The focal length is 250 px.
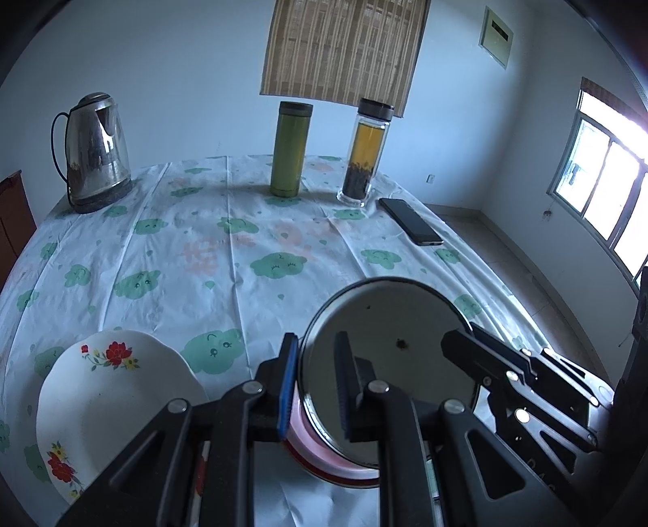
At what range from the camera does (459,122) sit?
1.819m

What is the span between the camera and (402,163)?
80.02 inches

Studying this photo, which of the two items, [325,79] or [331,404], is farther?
[325,79]

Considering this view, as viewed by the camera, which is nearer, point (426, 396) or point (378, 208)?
point (426, 396)

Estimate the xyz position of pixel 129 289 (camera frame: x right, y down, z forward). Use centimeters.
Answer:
(-23.1, 1.5, 24.2)

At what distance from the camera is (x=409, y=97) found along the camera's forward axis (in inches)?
61.45

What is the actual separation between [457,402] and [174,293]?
0.936ft

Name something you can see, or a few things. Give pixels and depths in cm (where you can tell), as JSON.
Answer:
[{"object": "green flask", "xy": [290, 150], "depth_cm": 40.6}, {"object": "glass tea bottle", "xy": [365, 154]}, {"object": "white plate", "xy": [114, 405]}, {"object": "steel kettle", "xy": [95, 152]}, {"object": "steel bowl", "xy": [389, 337], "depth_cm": 15.3}, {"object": "table", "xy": [227, 251], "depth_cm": 32.1}]

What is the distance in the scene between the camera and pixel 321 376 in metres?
0.125

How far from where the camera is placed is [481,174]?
236.9 centimetres

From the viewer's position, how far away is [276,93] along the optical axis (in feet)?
4.439

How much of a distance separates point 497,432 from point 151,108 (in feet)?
6.294

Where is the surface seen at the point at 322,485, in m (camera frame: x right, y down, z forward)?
(0.005, 0.164, 0.145)

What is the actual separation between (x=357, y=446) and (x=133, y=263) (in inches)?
13.27

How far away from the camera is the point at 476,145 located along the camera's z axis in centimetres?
205.8

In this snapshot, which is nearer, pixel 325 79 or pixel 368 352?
pixel 368 352

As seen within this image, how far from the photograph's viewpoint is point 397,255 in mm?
388

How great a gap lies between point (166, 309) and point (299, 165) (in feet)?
1.134
